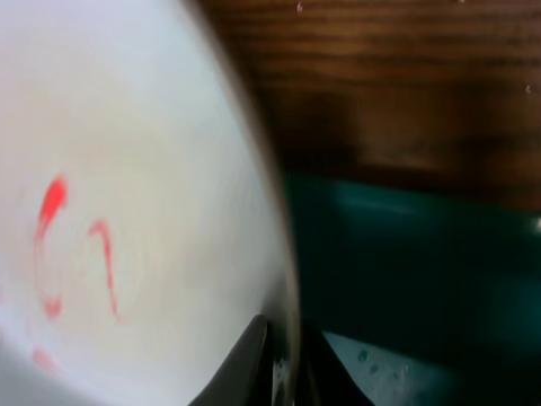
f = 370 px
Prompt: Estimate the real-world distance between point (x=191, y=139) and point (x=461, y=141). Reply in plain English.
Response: My estimate is 0.068 m.

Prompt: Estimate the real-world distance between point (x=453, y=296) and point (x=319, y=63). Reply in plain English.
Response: My estimate is 0.067 m.

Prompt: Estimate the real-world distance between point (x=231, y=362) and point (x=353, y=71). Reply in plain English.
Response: My estimate is 0.072 m.

